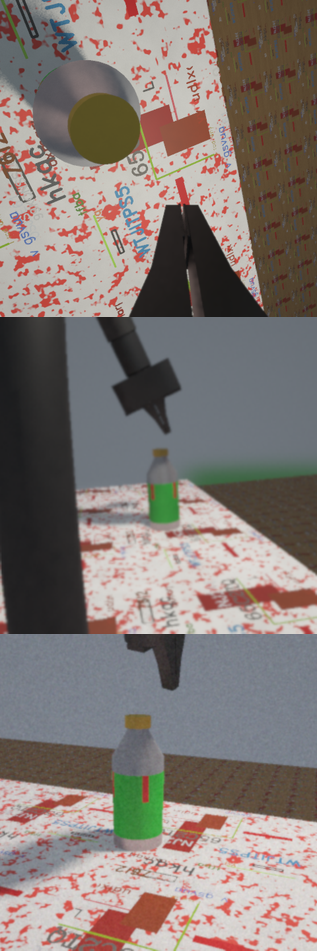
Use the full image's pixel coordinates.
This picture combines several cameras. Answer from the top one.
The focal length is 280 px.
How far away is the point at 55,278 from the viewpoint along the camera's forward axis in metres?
0.30

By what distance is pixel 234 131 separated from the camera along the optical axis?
4.778ft

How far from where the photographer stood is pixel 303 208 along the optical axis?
180.6 centimetres

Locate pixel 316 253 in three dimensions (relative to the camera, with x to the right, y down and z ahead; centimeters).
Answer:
(108.0, 65.5, 197.8)

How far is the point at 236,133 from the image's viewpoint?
4.807ft

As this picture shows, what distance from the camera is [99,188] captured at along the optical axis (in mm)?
290

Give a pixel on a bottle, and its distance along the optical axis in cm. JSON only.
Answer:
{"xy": [91, 118], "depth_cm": 11.6}

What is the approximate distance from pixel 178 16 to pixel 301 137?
1579mm

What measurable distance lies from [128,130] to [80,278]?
24.7 centimetres

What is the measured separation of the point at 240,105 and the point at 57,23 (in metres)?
1.30

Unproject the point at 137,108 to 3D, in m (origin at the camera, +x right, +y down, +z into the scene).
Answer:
(-0.013, -0.029, 0.163)

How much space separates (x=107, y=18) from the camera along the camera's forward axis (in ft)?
0.82

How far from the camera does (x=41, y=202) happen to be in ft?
0.90

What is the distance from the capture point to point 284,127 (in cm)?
157.3
